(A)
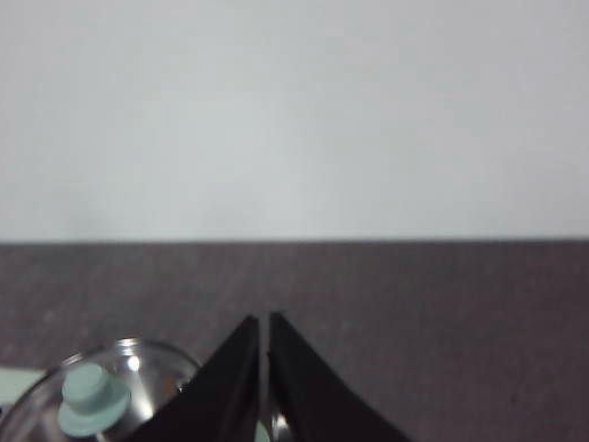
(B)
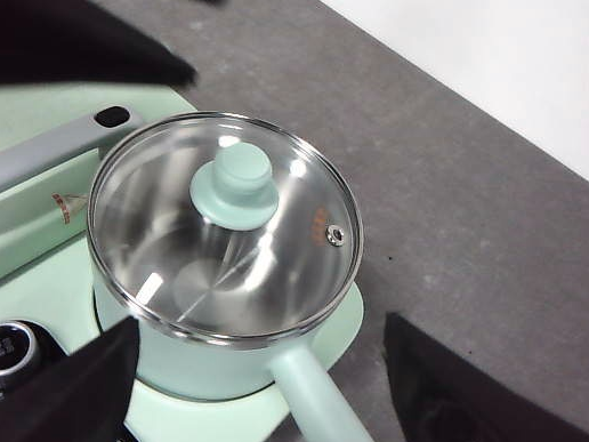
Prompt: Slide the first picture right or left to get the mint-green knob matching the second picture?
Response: Right

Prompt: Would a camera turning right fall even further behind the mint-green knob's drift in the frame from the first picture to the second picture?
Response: No

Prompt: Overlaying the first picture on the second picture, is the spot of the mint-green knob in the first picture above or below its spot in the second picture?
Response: Below

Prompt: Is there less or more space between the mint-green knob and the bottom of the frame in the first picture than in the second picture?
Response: Less

